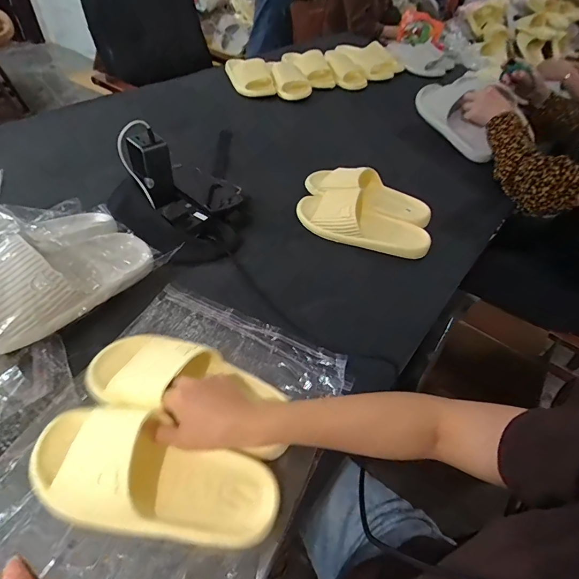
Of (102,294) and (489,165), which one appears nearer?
(102,294)

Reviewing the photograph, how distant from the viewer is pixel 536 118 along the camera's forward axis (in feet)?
3.606

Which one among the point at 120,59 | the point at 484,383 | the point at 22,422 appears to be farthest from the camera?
the point at 120,59

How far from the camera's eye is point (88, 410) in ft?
1.351

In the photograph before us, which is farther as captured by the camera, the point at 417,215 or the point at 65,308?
the point at 417,215

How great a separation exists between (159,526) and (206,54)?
1963mm

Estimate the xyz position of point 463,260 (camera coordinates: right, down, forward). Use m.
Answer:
(0.304, -0.050, 0.655)

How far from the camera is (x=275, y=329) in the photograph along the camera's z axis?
0.521m

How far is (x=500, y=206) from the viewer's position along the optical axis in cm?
87.2

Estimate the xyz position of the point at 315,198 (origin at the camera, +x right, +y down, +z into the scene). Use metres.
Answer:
(0.051, -0.175, 0.718)

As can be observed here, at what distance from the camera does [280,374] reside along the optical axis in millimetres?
485

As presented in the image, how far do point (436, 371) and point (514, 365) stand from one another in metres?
0.244

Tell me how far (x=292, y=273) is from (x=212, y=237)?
0.152m

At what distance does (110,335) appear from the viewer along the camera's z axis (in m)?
0.544

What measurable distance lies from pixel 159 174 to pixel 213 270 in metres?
0.214

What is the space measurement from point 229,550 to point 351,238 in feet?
1.610

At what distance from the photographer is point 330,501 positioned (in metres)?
0.631

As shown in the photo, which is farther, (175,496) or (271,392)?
(271,392)

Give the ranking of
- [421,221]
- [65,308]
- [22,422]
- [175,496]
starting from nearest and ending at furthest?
[175,496] < [22,422] < [65,308] < [421,221]

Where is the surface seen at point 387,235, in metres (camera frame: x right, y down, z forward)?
(0.174, -0.097, 0.667)

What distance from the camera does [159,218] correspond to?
615mm

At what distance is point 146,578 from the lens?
0.338 meters

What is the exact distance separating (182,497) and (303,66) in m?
1.272
